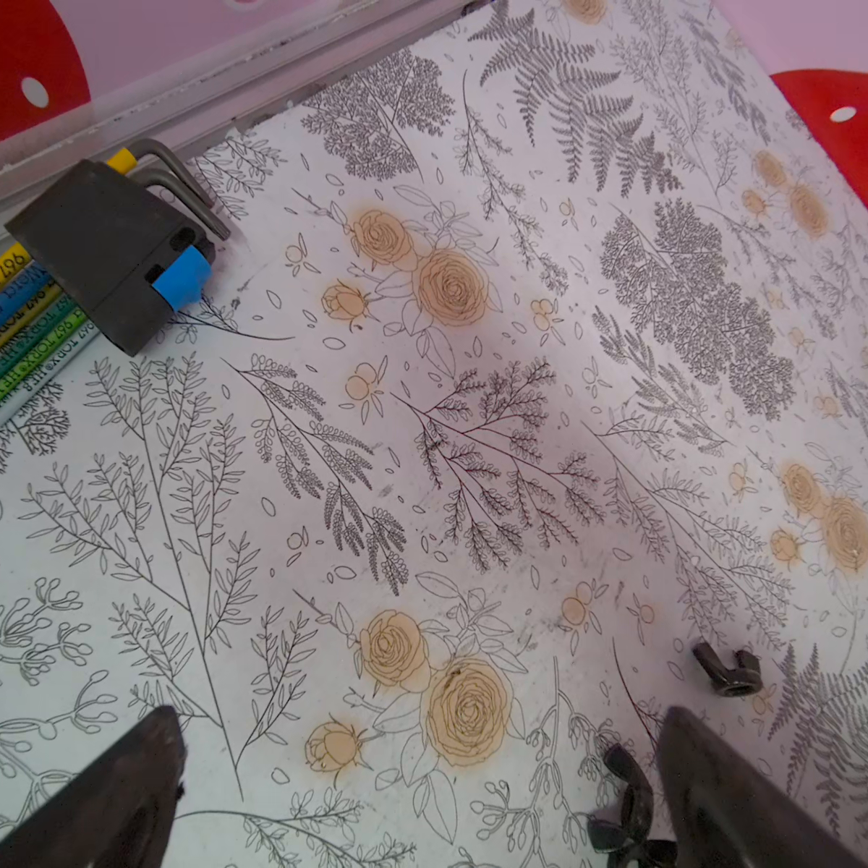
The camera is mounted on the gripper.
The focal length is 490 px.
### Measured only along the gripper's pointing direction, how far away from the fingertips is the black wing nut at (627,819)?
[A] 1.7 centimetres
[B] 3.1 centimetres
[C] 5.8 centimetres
[C]

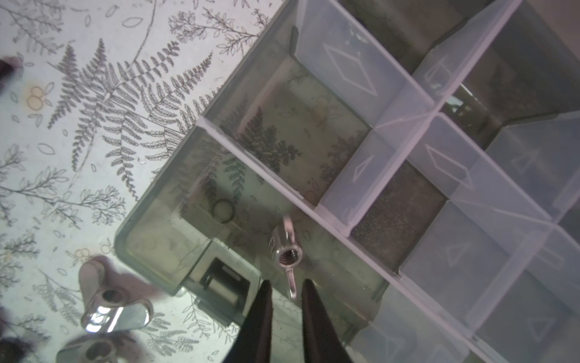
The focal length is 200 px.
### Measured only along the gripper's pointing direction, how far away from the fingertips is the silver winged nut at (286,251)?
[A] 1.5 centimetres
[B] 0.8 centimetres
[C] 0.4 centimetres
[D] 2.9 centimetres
[D]

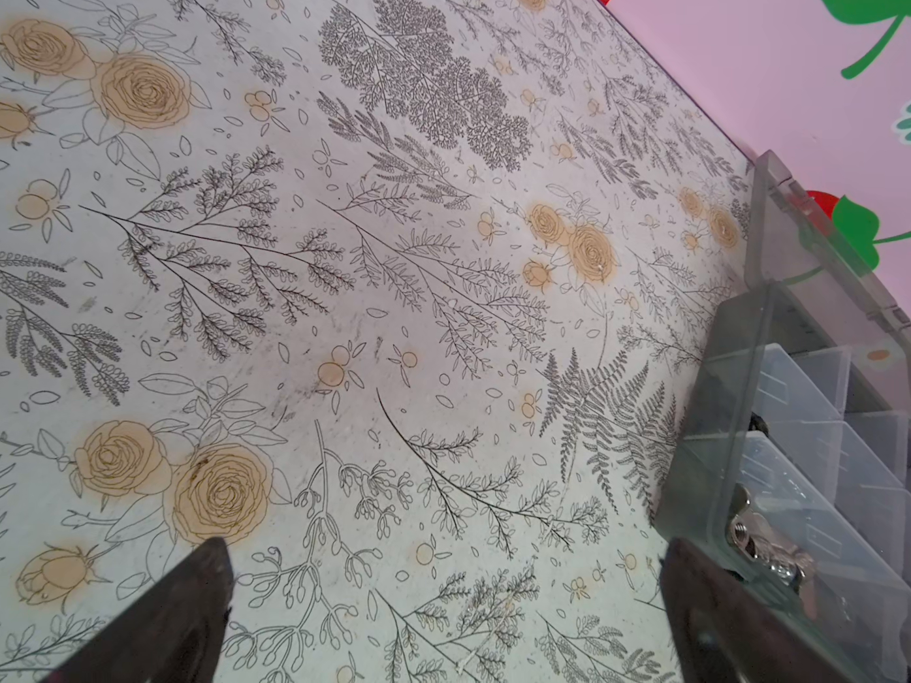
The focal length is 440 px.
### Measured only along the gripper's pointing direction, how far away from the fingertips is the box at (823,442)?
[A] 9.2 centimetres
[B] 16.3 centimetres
[B]

